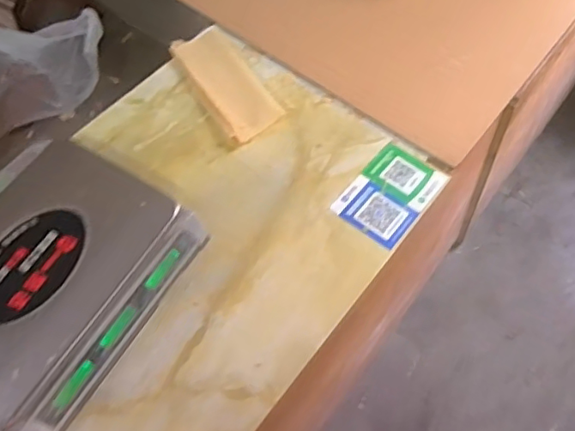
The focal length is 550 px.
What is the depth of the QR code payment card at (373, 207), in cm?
86.1
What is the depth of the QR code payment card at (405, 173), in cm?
89.4
